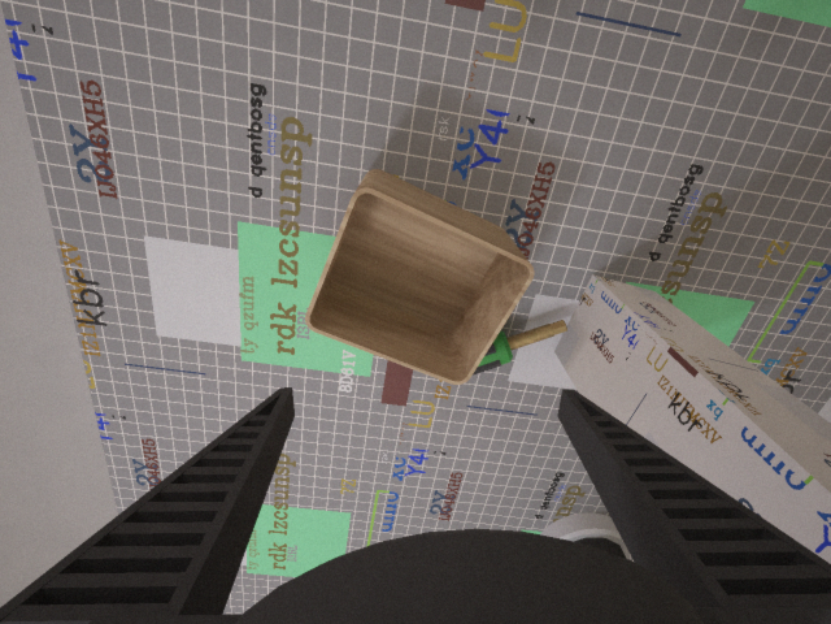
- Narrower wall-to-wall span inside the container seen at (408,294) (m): 0.082
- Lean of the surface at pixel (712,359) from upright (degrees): 0
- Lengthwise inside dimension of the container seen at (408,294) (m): 0.099
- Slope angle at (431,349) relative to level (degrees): 90
